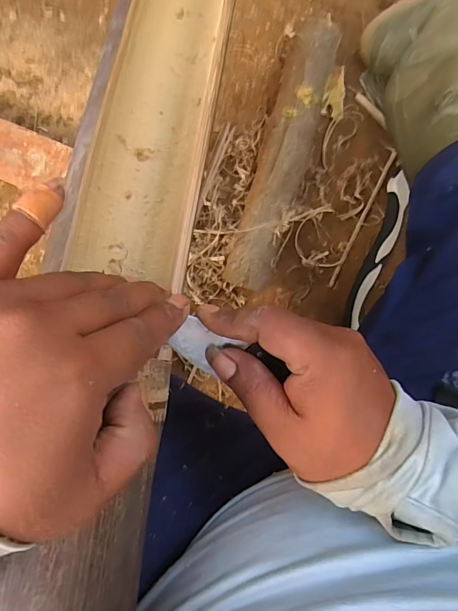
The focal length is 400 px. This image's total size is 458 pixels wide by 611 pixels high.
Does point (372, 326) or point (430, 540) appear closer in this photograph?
point (430, 540)

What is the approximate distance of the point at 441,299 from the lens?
0.405m

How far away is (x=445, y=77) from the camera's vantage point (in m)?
0.533

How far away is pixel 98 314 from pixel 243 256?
18.03 inches

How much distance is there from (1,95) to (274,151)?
1.438 ft

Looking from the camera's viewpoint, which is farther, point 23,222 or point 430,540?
point 430,540

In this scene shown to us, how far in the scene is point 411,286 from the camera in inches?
17.20

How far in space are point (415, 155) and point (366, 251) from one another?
186 millimetres

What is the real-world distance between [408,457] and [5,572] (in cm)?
18.8

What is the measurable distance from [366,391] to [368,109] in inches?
24.80

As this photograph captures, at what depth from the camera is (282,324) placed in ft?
0.671

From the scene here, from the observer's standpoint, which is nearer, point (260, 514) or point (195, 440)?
point (260, 514)

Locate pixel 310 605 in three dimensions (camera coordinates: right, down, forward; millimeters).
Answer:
(37, 137, 183)

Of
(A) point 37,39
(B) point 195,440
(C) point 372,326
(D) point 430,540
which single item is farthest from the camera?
(A) point 37,39

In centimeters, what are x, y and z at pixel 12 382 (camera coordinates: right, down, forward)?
(-7.2, 2.6, 13.4)

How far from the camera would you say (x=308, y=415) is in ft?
0.663

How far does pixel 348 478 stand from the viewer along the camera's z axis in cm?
20.1

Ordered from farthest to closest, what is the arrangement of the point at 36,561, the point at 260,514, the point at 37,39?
the point at 37,39, the point at 260,514, the point at 36,561

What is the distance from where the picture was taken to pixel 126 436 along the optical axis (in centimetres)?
16.4

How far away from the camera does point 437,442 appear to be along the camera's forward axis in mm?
201

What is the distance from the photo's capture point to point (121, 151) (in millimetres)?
291

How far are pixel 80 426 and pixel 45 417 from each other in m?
0.012

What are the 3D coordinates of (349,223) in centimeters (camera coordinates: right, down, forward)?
(20.9, -14.3, 70.0)
